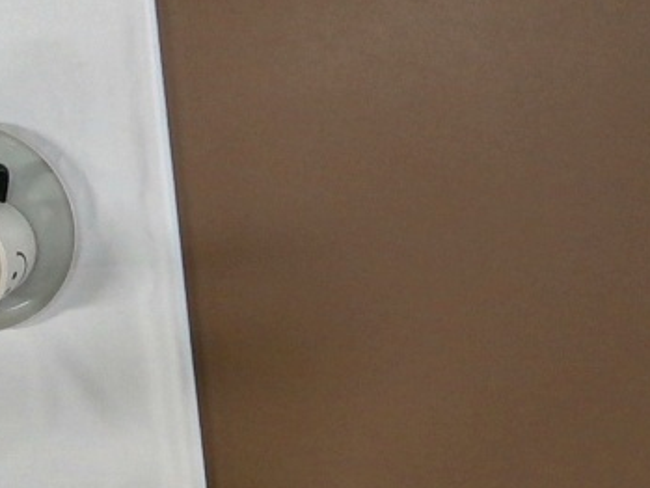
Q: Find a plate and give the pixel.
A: [45, 207]
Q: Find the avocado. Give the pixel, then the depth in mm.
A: There isn't an avocado in this view.
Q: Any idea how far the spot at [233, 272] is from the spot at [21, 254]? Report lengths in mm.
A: 179 mm
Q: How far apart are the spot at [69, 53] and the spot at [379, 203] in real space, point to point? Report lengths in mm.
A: 292 mm
